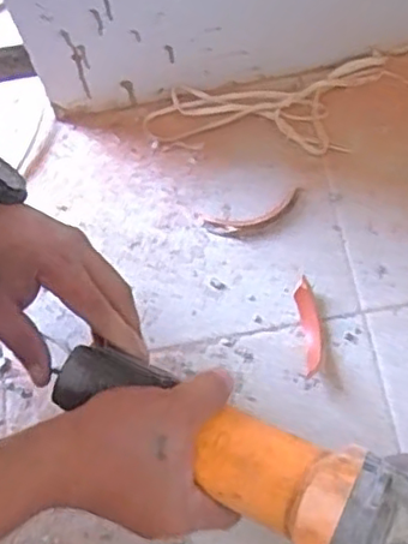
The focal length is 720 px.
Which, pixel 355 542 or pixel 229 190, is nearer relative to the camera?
pixel 355 542

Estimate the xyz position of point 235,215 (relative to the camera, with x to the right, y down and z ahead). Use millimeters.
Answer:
(29, -51, 636)

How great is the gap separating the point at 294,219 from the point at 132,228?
0.145m

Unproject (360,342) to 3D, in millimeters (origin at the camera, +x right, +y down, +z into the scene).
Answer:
(129, 58, 588)

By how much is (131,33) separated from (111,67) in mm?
45

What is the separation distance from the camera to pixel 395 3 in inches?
25.25

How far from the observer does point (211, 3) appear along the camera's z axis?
1.934 feet

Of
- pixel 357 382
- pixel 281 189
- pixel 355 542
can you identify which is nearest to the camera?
pixel 355 542

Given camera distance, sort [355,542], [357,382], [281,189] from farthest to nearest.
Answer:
[281,189] → [357,382] → [355,542]

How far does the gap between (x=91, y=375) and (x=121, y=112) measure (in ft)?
1.055

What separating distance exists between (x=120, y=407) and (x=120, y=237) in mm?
253

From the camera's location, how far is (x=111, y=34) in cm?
60.3

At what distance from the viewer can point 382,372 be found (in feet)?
1.885

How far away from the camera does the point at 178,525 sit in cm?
41.5

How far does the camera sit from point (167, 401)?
16.13 inches

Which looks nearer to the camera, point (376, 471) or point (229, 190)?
point (376, 471)

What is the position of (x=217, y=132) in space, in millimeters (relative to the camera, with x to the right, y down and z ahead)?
(13, -132, 672)

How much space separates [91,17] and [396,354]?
14.65 inches

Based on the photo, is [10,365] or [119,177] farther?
[119,177]

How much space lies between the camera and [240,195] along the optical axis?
646 millimetres

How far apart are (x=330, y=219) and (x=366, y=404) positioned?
0.165 m

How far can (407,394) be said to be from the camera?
1.864ft

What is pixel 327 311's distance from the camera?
0.601 meters
